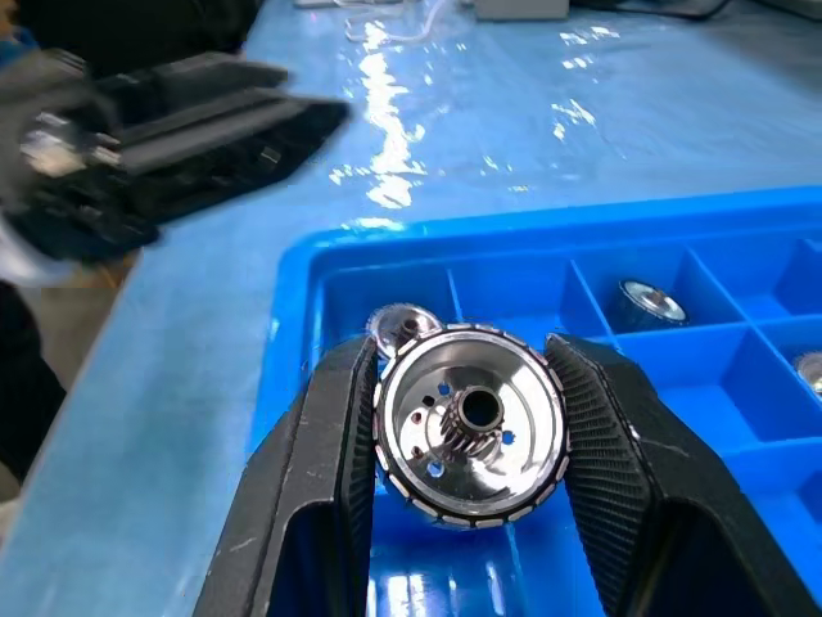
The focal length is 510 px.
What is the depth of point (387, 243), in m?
0.21
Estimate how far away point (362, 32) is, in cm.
67.5
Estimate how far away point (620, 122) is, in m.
0.43
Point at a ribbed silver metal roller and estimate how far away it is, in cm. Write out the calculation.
Position in the image: (472, 446)
Edge pixels: (471, 325), (471, 526)
Apparent size = 526 - 325 = 201 px
Actual size ≈ 3.4 cm
Distance from the camera = focal length × actual size / apparent size = 510 × 3.4 / 201 = 8.6 cm
